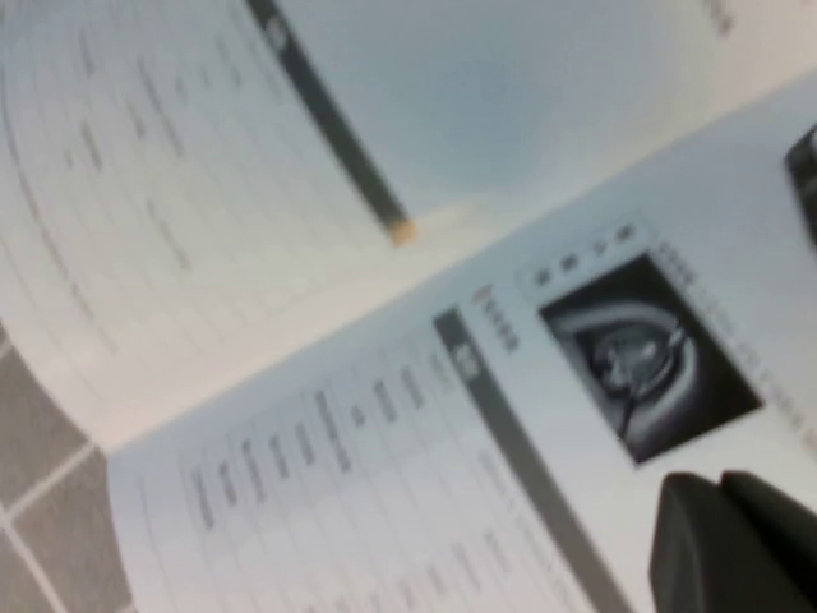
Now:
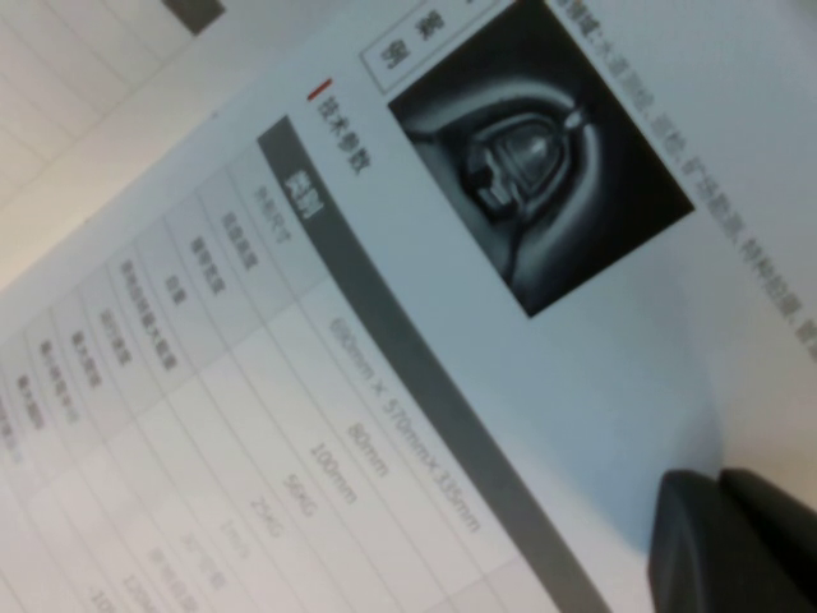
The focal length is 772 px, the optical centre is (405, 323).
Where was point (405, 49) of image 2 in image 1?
[550, 275]
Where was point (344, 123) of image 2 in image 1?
[500, 317]
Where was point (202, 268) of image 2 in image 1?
[380, 403]
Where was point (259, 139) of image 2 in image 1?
[434, 318]
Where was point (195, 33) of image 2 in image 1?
[396, 246]
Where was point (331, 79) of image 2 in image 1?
[491, 285]
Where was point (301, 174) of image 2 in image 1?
[465, 347]
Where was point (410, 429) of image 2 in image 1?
[530, 545]
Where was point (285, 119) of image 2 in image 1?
[454, 307]
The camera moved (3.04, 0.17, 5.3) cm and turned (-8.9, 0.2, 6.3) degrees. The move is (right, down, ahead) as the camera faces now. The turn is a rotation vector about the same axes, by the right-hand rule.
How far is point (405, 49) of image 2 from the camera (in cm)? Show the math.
Same point in image 1: (550, 275)
Lens distortion: small
With the camera's turn undone = (550, 275) rotated by (8.9, -0.2, -6.3) degrees = (538, 137)
Parallax in x = 538 - 405 = 133 px
Pixels from centre = 538 - 405 = 133 px
Depth = (focal length × move right - pixels from centre × move ahead) / parallax = (772 × 3.04 - 133 × 5.3) / 133 = (2346.88 - 704.9) / 133 = 1641.98 / 133 = 12.3 cm
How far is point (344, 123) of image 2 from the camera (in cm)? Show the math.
Same point in image 1: (500, 317)
Lens distortion: small
With the camera's turn undone = (500, 317) rotated by (8.9, -0.2, -6.3) degrees = (491, 186)
Parallax in x = 491 - 344 = 147 px
Pixels from centre = 491 - 405 = 86 px
Depth = (focal length × move right - pixels from centre × move ahead) / parallax = (772 × 3.04 - 86 × 5.3) / 147 = (2346.88 - 455.8) / 147 = 1891.08 / 147 = 12.9 cm
